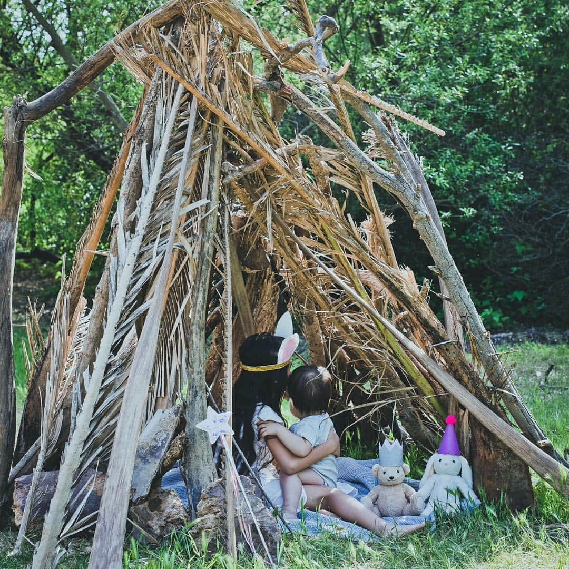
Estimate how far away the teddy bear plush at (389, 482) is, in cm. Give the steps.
Edges: (387, 438), (387, 517)
Physical size ≈ 36.7 cm
Size in the image = 517 - 438 = 79 px
Focal length ≈ 680 px
Depth = focal length × physical size / size in the image = 680 × 36.7 / 79 = 315.9 cm
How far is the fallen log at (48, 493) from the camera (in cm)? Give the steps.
Edges: (12, 500), (102, 490)
Physical size ≈ 37.5 cm
Size in the image = √((102 - 12)² + (500 - 490)²) = 91 px
Depth = focal length × physical size / size in the image = 680 × 37.5 / 91 = 280.2 cm
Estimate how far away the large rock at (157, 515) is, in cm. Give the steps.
Edges: (131, 531), (180, 499)
Physical size ≈ 23.3 cm
Size in the image = √((180 - 131)² + (531 - 499)²) = 59 px
Depth = focal length × physical size / size in the image = 680 × 23.3 / 59 = 268.5 cm
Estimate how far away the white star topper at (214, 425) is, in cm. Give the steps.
Edges: (211, 407), (211, 444)
Physical size ≈ 14.3 cm
Size in the image = 444 - 407 = 37 px
Depth = focal length × physical size / size in the image = 680 × 14.3 / 37 = 262.8 cm
